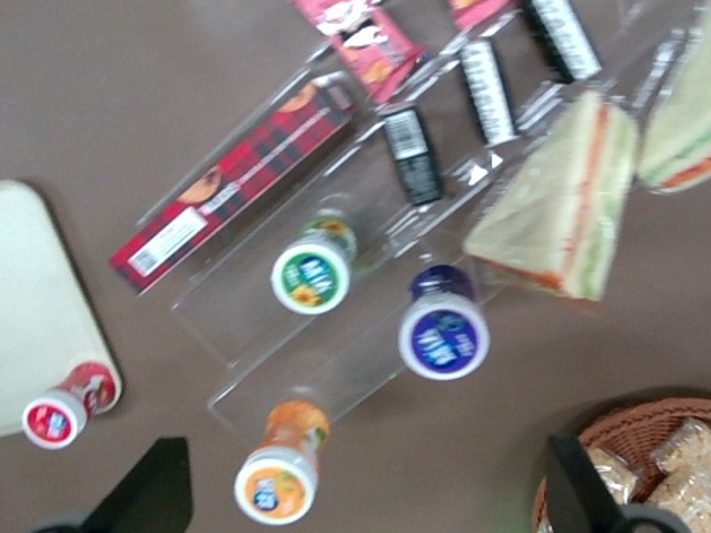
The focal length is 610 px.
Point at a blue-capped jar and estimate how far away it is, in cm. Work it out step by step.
Pixel: (445, 333)
Endpoints: (402, 322), (484, 322)
Size in pixels = 484 - 402 = 82 px
Physical size ≈ 5.2 cm
Distance = focal length * physical size / size in pixels = 610 * 5.2 / 82 = 38.7 cm
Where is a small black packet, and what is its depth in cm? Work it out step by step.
Pixel: (413, 156)
Endpoints: (399, 113), (429, 203)
Size in pixels = sqrt((429 - 399)^2 + (203 - 113)^2) = 95 px
Physical size ≈ 7.0 cm
Distance = focal length * physical size / size in pixels = 610 * 7.0 / 95 = 44.9 cm
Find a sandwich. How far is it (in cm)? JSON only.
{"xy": [550, 231], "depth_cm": 35.7}
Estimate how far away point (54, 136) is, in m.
0.600
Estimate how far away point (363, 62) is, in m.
0.506
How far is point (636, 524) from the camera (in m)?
0.099
